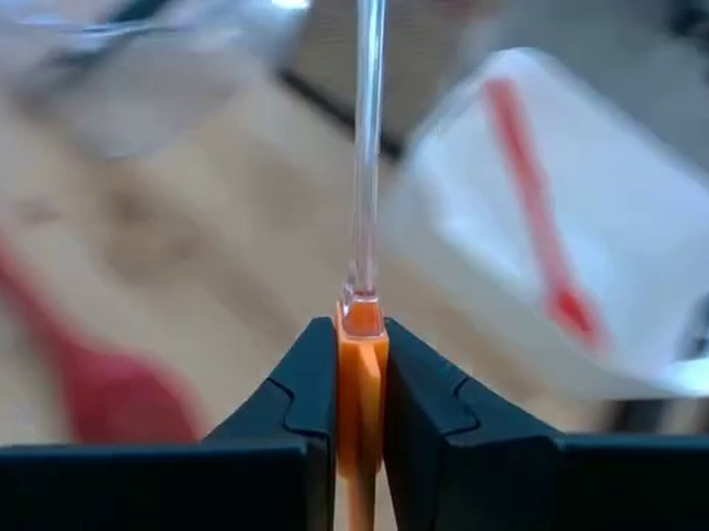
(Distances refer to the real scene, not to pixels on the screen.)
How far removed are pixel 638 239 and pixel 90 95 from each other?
37.7 cm

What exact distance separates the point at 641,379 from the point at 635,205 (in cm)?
13.1

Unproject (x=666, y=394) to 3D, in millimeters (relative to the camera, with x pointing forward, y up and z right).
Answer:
(254, -65, 157)

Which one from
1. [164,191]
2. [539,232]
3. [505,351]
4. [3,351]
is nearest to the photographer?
[3,351]

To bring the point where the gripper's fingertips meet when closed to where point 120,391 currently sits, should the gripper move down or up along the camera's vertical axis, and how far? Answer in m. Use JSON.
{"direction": "down", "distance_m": 0.043}

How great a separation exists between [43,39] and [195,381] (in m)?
0.248

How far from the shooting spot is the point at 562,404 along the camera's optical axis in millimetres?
306

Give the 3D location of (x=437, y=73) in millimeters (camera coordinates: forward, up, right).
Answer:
(305, 121, 52)

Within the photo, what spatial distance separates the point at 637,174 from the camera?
1.050 feet

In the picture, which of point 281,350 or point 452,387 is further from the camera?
point 281,350

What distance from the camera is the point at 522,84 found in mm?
318

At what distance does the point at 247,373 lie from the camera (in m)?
0.255

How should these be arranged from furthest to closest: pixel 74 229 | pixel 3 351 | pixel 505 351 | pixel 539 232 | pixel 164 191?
pixel 539 232 > pixel 505 351 > pixel 164 191 > pixel 74 229 > pixel 3 351

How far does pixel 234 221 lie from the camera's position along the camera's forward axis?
28.9 centimetres

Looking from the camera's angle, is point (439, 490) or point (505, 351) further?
point (505, 351)

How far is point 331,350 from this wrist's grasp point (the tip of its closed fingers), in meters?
0.024

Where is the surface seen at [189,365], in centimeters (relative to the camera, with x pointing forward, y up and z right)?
(24.7, -5.2, -8.7)

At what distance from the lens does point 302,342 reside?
9.0 cm

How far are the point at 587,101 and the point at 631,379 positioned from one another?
17.0 cm

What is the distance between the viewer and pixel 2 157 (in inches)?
10.18

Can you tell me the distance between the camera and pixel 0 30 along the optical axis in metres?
0.291

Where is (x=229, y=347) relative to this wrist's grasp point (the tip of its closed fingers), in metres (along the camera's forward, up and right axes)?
(0.148, -0.027, -0.070)

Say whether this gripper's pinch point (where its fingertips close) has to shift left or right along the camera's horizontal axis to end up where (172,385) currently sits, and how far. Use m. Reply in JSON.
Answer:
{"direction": "left", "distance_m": 0.094}

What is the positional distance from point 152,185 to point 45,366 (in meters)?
0.118

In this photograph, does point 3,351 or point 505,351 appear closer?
point 3,351

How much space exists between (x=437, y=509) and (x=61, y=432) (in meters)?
0.218

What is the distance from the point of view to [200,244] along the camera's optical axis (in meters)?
0.276
